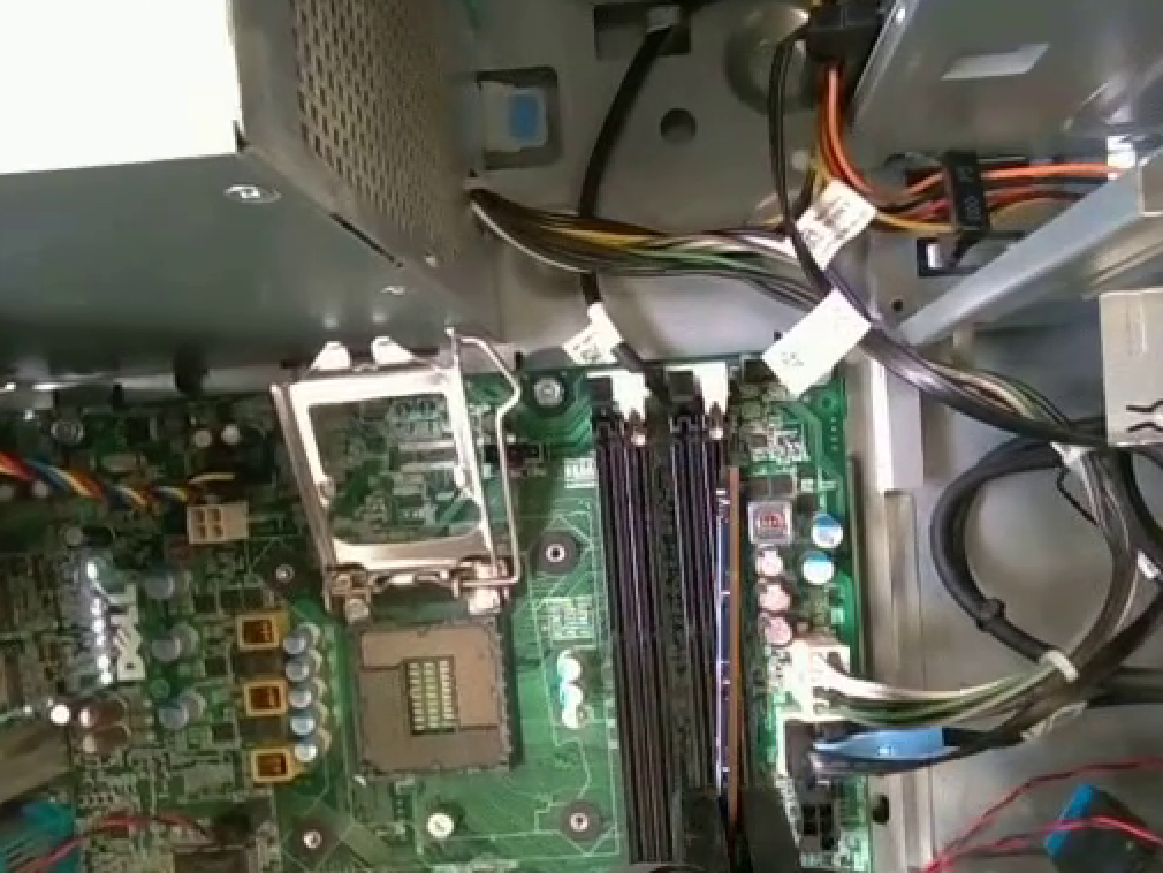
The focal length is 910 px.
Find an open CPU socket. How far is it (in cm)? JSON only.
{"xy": [427, 685], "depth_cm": 25.0}
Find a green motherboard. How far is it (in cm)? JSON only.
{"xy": [470, 758], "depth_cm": 25.1}
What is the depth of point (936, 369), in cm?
22.2
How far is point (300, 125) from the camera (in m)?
0.12
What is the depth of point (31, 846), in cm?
24.1
